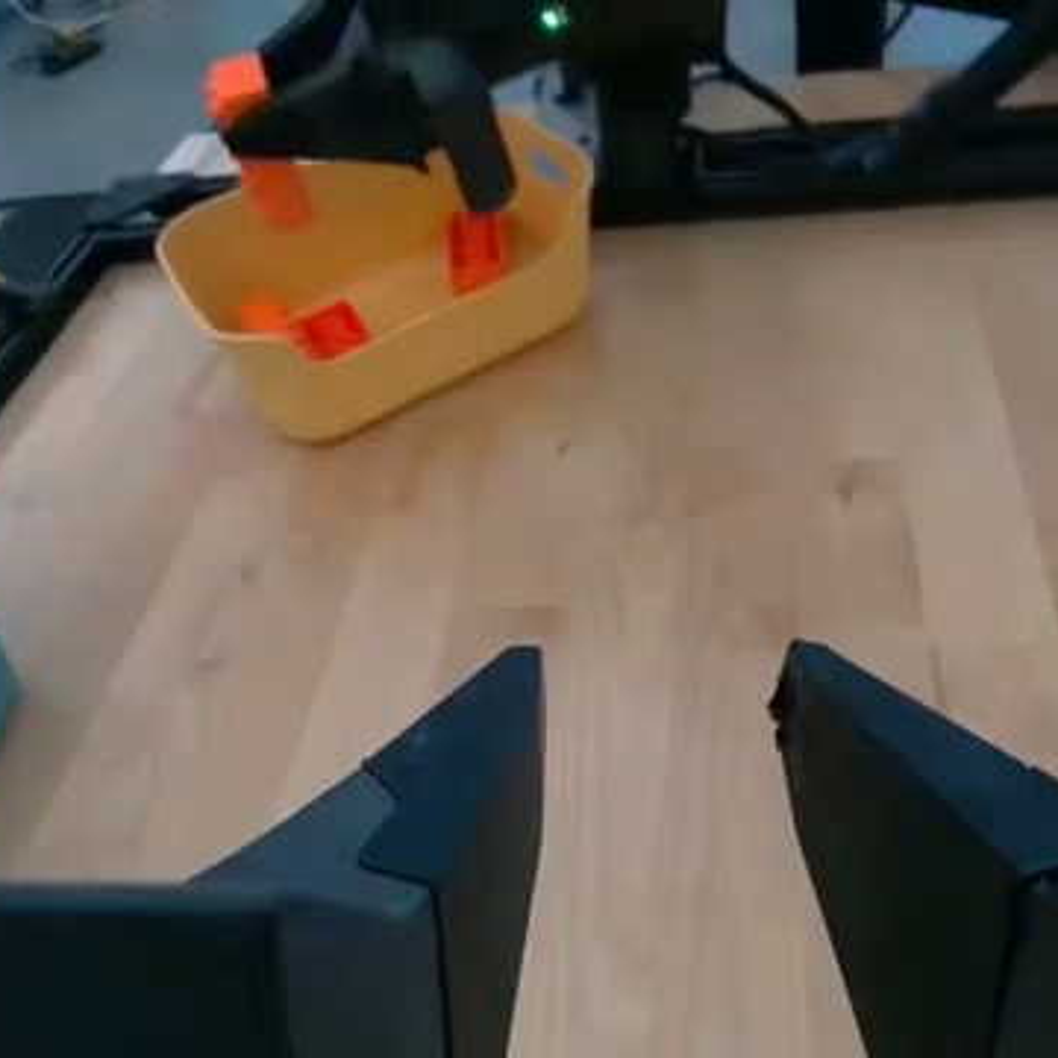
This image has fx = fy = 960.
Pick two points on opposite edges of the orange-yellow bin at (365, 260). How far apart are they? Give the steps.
Actual size ~ 20.3 cm
Edges: (218, 346), (588, 166)
Size in the image = sqrt((588 - 218)**2 + (346 - 166)**2) = 411 px
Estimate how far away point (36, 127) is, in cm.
301.0
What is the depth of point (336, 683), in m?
0.378
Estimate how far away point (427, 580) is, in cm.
40.7
